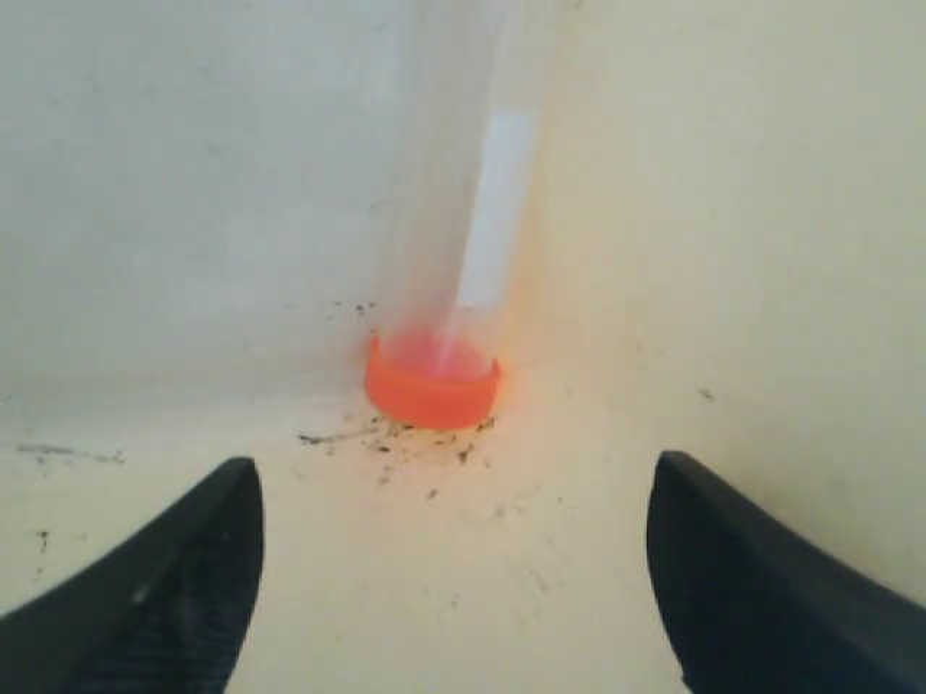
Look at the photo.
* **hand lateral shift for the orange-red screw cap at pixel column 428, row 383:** left 0.7 centimeters
